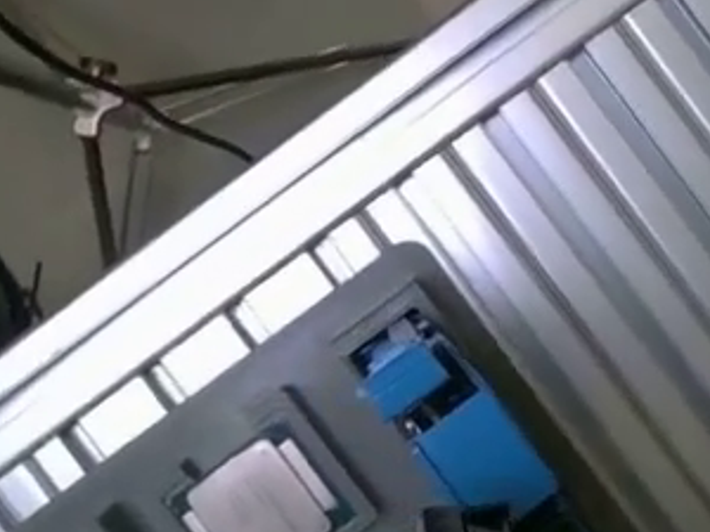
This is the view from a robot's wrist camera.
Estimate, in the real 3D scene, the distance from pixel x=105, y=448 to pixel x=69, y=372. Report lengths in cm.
3.2 centimeters
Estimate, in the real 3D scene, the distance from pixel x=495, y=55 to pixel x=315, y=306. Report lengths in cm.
11.6 centimeters
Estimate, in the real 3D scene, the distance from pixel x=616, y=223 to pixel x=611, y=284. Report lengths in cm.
2.3 centimeters
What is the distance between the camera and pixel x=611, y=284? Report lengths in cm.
34.9 centimeters
